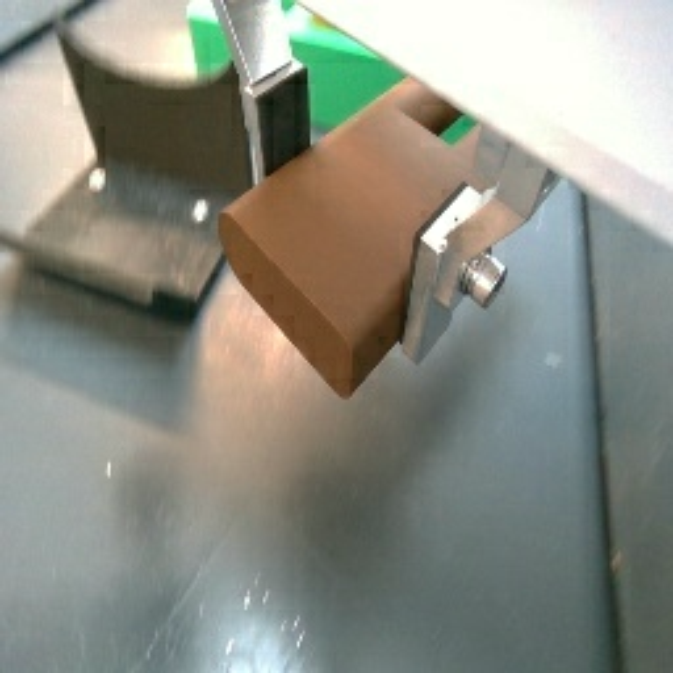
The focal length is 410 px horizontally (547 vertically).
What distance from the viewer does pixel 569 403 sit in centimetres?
19.9

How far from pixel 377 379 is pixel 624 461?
0.108m

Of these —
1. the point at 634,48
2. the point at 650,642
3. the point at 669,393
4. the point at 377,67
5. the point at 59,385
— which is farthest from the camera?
the point at 377,67

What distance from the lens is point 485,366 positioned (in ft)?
0.689

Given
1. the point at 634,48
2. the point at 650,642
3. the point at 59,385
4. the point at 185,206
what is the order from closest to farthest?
the point at 634,48 < the point at 650,642 < the point at 59,385 < the point at 185,206

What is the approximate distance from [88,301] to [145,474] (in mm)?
95

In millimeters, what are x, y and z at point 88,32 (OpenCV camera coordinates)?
(-240, -228, 406)

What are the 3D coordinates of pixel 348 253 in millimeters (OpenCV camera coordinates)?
(6, -19, 128)

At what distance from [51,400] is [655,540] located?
260 mm

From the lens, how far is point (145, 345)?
213mm

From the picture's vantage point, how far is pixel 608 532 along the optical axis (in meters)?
0.168

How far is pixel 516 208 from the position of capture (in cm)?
9.6

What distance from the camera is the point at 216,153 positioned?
0.252m

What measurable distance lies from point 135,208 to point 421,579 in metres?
0.228

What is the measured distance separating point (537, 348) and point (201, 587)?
0.183m

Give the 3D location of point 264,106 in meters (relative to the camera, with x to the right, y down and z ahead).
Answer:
(-0.022, -0.059, 0.139)

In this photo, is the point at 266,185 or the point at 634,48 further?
the point at 266,185

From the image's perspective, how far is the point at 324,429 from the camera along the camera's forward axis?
19.1 centimetres

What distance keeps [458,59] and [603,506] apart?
0.167 meters

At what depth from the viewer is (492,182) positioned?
0.099 metres

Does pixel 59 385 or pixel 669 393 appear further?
pixel 59 385

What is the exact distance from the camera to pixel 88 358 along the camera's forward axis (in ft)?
0.684

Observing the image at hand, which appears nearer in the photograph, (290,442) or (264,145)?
(264,145)
